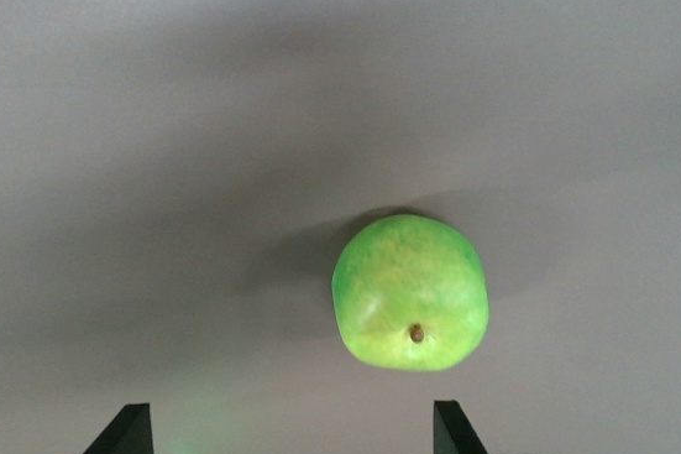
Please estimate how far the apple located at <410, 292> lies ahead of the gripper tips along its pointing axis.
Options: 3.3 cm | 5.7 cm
5.7 cm
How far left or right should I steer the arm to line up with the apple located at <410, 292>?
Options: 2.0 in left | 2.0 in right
2.0 in right
